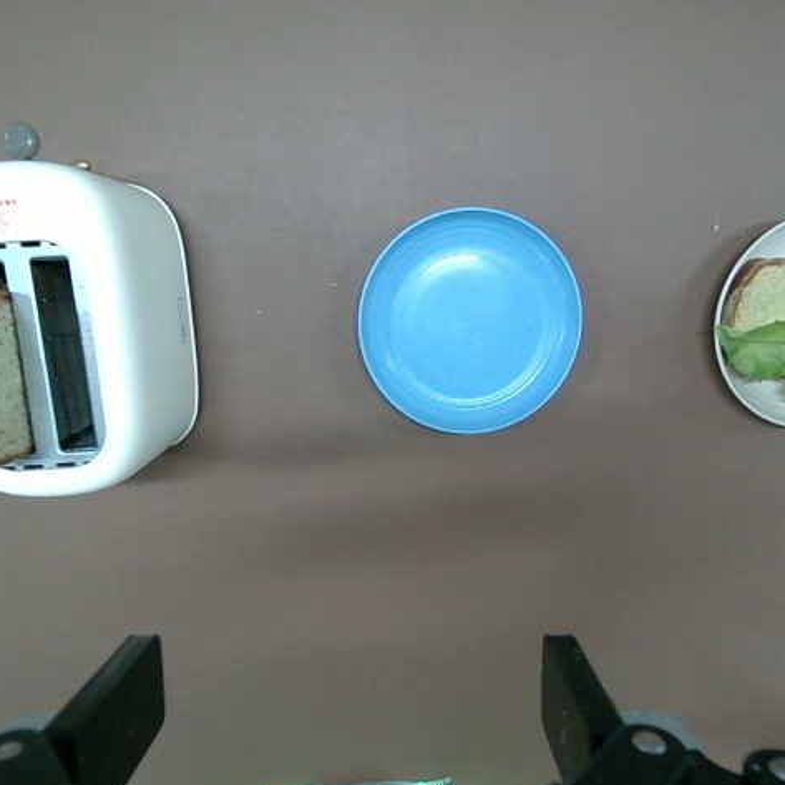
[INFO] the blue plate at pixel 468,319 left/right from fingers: right 7.6 cm
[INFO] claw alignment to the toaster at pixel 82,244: left 19.1 cm and up 14.3 cm
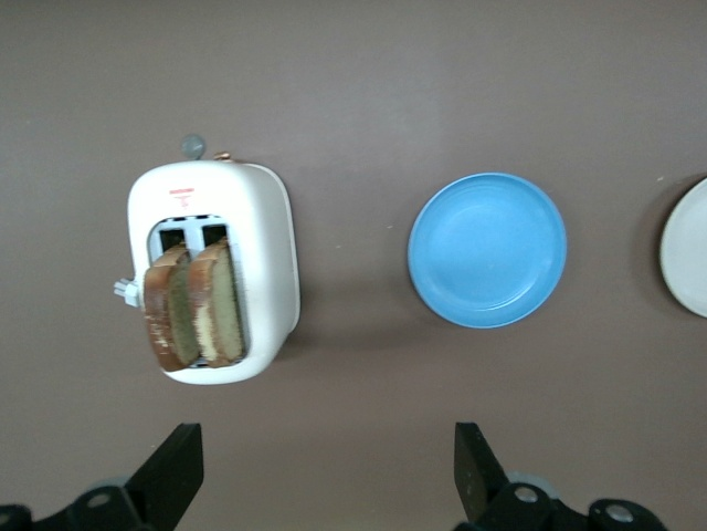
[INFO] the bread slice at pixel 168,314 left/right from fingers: left 14.9 cm
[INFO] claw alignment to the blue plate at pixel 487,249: right 18.0 cm and up 5.5 cm
